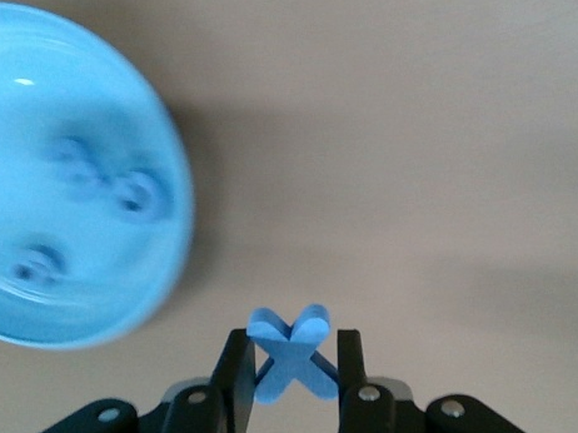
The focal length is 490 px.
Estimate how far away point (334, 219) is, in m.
0.283
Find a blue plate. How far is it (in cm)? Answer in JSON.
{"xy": [58, 190], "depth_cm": 28.7}
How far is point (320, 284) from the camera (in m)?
0.293
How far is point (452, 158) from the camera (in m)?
0.268
